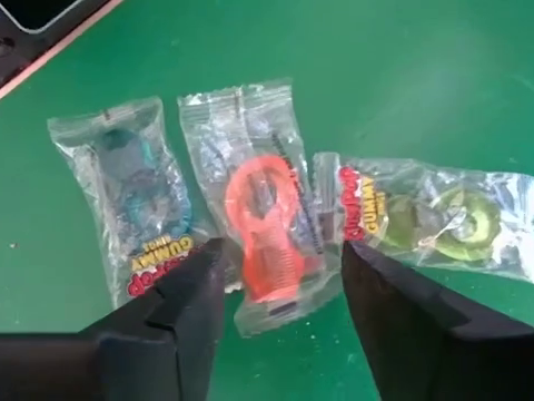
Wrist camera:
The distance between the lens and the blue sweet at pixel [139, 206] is 119 mm.
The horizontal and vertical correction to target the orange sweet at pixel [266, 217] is 8 mm left and 9 mm up.
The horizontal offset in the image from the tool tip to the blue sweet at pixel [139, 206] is 50 mm left.
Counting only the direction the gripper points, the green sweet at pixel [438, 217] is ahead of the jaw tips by 16 mm.
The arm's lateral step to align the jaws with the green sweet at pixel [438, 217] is 50 mm right.
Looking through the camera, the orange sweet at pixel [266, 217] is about 116 mm away.
